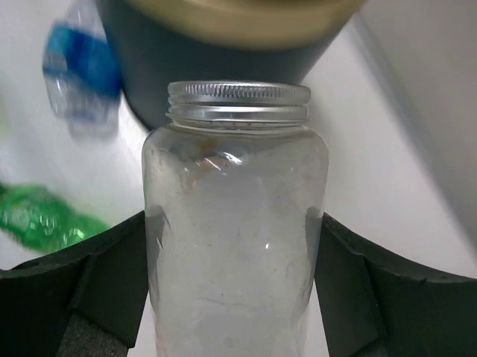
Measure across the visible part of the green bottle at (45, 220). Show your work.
Real size ≈ 5.7 cm
Endpoints: (29, 247), (59, 198)
Size in pixels = √((59 − 29)² + (247 − 198)²) = 57 px
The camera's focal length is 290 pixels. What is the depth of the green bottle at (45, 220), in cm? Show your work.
Depth = focal length × real size ÷ size in pixels = 290 × 5.7 ÷ 57 = 29.0 cm
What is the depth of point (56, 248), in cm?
29.6
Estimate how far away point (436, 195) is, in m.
0.469
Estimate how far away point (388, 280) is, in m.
0.063
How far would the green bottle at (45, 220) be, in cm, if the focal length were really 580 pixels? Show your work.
Depth = focal length × real size ÷ size in pixels = 580 × 5.7 ÷ 57 = 58.0 cm
